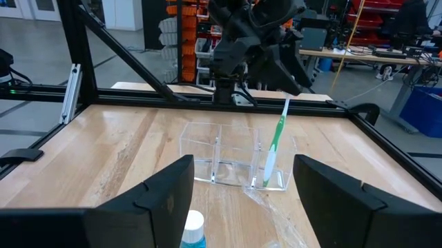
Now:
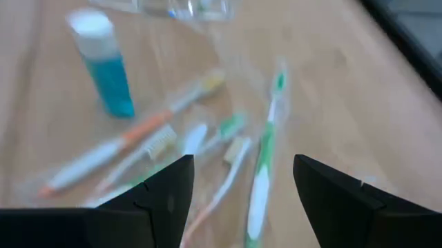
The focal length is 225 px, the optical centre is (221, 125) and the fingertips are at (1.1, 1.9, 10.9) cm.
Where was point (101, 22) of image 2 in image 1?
[199, 219]
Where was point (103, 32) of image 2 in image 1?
[199, 226]
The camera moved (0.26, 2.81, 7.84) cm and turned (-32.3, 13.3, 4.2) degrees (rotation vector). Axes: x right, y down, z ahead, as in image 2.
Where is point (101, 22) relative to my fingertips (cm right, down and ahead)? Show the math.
Same point in image 1: (199, 219)
Lens distortion: small
With the camera's turn undone = (199, 219) rotated by (32.3, -13.3, -4.2) degrees = (148, 91)
Disparity in y = 91 - 22 = 69 px
Pixels from centre = 91 - 125 = -34 px
Depth = (focal length × move down - pixels from centre × move ahead) / disparity = (225 × 2.81 - (-34) × 7.84) / 69 = (632.25 - (-266.56)) / 69 = 898.81 / 69 = 13.0 cm
Right of the camera ≈ -7.1 cm
Down from the camera ≈ -6.0 cm
Offset = (right, down, depth) - fingertips = (-7.1, -6.0, 13.0) - (1.1, 1.9, 10.9) = (-8.2, -7.9, 2.1) cm
Would the fingertips close on that exact spot? no
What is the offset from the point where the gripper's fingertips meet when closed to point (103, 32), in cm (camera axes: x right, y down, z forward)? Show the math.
Same point in image 1: (199, 226)
Lens distortion: small
With the camera's turn undone = (199, 226) rotated by (32.3, -13.3, -4.2) degrees = (150, 97)
Disparity in y = 97 - 32 = 65 px
Pixels from centre = 97 - 125 = -28 px
Depth = (focal length × move down - pixels from centre × move ahead) / disparity = (225 × 2.81 - (-28) × 7.84) / 65 = (632.25 - (-219.52)) / 65 = 851.77 / 65 = 13.1 cm
Right of the camera ≈ -7.0 cm
Down from the camera ≈ -5.5 cm
Offset = (right, down, depth) - fingertips = (-7.0, -5.5, 13.1) - (1.1, 1.9, 10.9) = (-8.1, -7.4, 2.2) cm
Would the fingertips close on that exact spot? no
